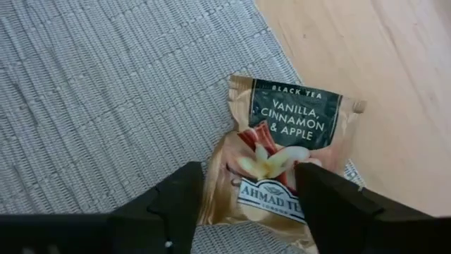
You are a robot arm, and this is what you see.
lateral correction for the grey-brown sachet at (285,166): Right.
the grey-brown sachet at (285,166) depth (from camera): 10 cm.
